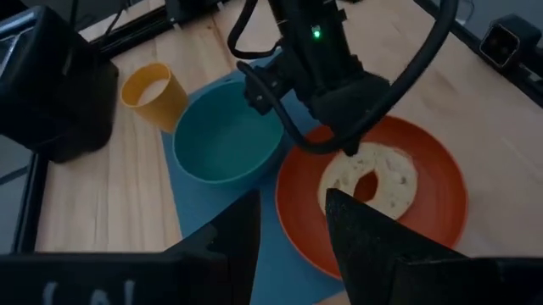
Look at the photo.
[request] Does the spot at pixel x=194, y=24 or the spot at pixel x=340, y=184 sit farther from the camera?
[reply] Farther: the spot at pixel x=194, y=24
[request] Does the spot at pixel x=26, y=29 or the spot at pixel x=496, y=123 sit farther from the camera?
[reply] Farther: the spot at pixel x=26, y=29
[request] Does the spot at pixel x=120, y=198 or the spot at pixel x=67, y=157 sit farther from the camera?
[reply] Farther: the spot at pixel x=67, y=157
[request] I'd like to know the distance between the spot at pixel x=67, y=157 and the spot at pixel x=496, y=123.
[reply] I'd say 68 cm.
